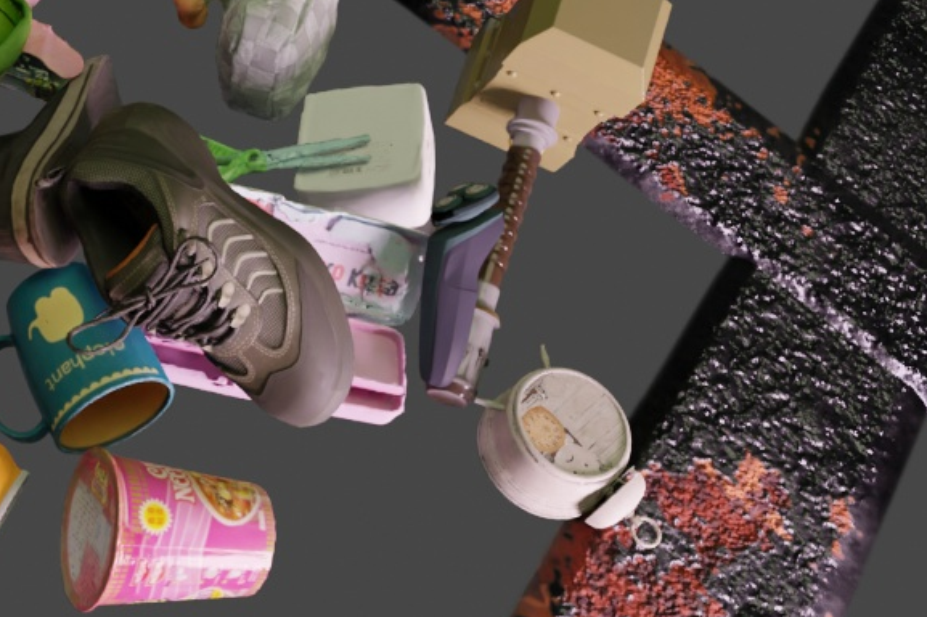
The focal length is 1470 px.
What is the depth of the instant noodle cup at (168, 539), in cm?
89.4
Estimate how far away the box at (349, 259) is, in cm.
102.1
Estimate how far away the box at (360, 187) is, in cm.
109.6
